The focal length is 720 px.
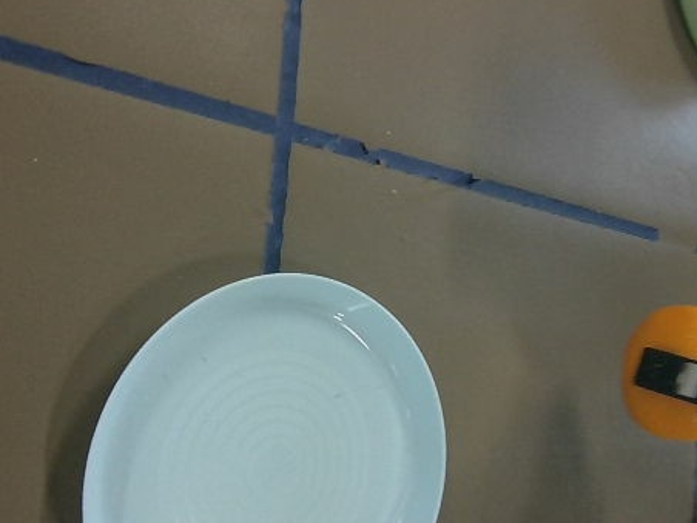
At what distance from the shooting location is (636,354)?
1.432 ft

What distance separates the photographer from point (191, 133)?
13.20 inches

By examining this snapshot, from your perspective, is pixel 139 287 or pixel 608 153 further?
pixel 608 153

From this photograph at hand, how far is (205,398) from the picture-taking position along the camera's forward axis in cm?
32.6

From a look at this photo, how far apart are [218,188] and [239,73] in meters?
0.06

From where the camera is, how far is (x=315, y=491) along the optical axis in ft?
1.16

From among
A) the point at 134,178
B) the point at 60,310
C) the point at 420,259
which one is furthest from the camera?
the point at 420,259

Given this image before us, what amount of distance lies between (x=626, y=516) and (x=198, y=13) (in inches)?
17.01

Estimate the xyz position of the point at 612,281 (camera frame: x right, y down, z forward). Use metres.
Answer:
(0.189, 0.014, 0.508)

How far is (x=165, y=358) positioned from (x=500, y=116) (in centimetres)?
26.0

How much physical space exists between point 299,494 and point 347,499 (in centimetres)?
2.9

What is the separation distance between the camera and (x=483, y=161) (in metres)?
0.44

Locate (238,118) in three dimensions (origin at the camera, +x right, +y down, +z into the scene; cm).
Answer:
(-5.3, -6.8, 35.0)

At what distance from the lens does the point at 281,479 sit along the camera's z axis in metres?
0.34

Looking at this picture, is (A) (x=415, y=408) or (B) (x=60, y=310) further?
(A) (x=415, y=408)

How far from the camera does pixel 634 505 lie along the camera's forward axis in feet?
1.67

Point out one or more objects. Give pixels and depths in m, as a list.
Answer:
- held orange (670, 417): 0.418 m
- plate (261, 471): 0.339 m

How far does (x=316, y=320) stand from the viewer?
1.174 ft
